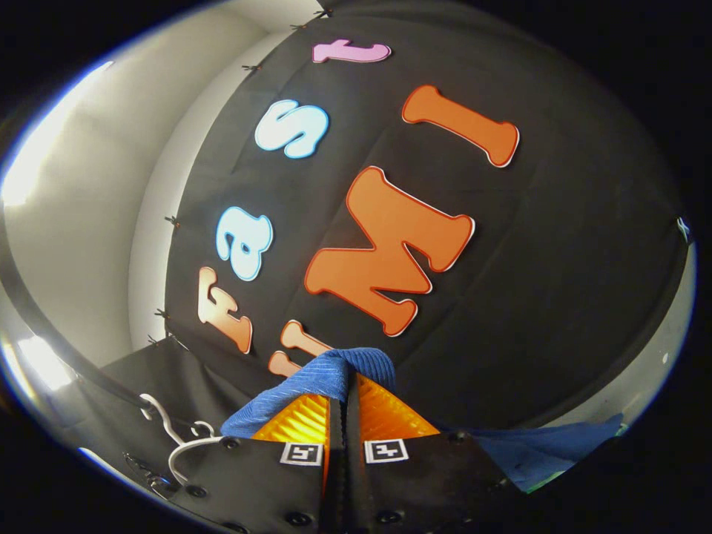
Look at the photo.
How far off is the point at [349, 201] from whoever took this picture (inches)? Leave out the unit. 22.0
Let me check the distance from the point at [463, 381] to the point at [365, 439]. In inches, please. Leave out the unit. 26.5
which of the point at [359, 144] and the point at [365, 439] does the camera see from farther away point at [359, 144]
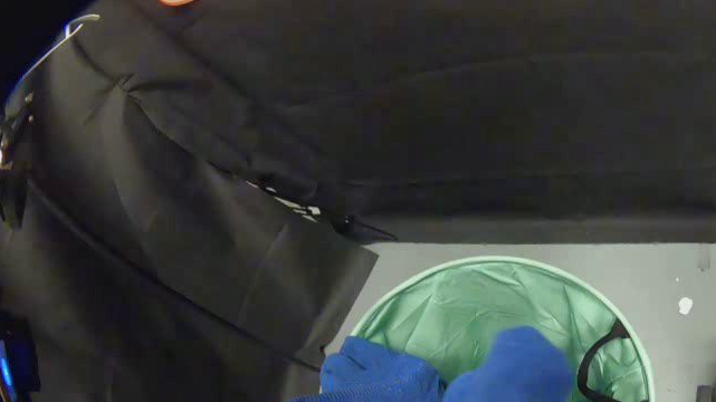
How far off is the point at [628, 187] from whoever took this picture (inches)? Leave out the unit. 27.0
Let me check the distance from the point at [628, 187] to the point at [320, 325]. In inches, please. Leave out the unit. 41.5
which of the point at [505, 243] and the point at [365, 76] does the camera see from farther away point at [505, 243]
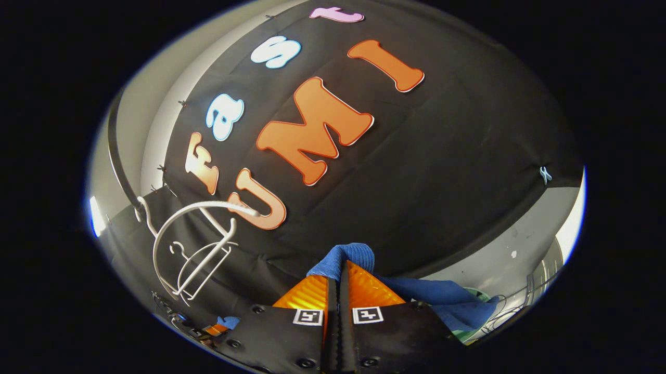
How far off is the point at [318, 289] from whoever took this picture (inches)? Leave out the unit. 3.7
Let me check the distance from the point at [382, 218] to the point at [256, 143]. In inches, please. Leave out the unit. 25.4
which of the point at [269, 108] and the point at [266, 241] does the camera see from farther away point at [266, 241]
